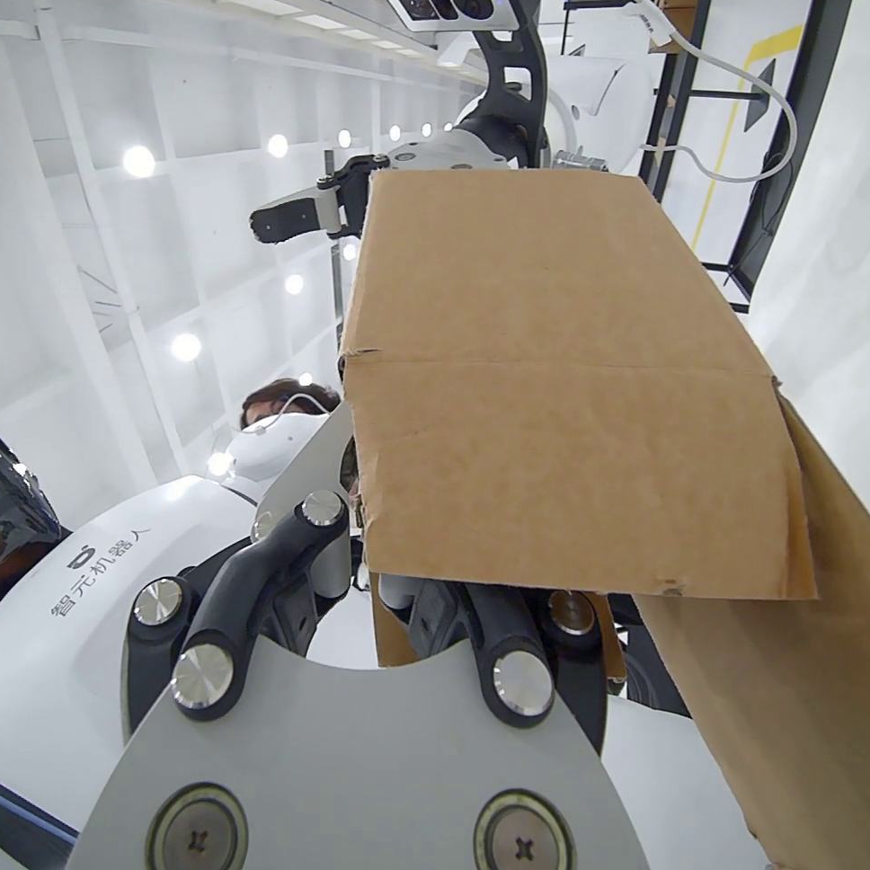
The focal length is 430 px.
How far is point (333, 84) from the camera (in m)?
4.940
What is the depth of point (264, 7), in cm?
370.7
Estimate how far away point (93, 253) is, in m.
3.253
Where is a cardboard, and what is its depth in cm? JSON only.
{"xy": [568, 413], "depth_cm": 6.8}
